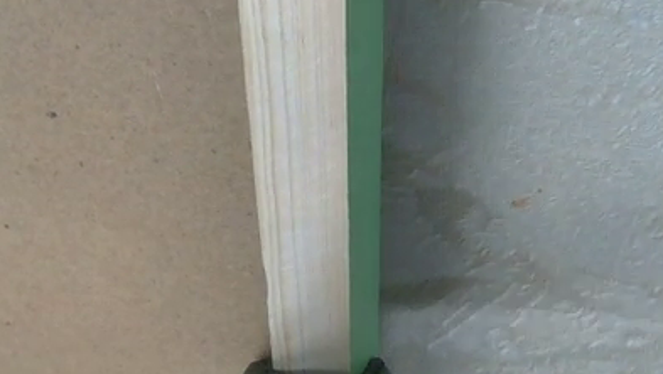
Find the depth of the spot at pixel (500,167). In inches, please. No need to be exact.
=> 5 in
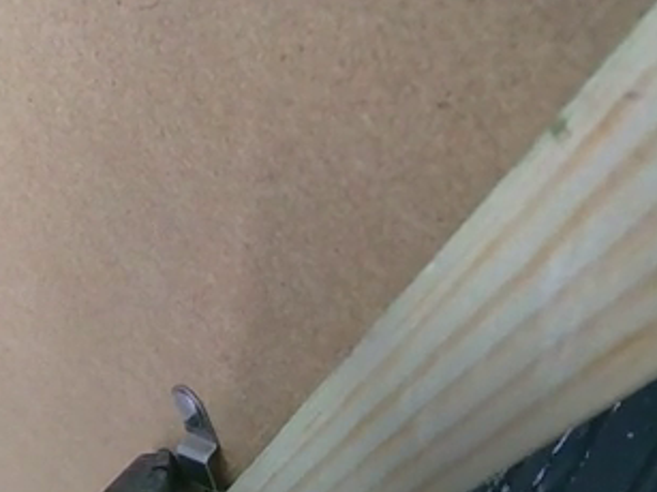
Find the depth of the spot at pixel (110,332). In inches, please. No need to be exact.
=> 7 in
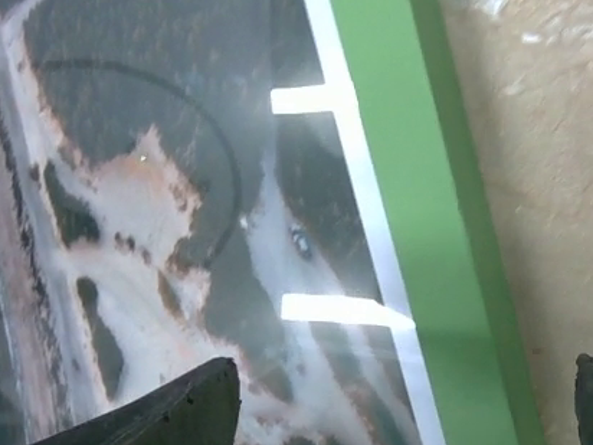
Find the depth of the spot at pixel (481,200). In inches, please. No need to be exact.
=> 6 in
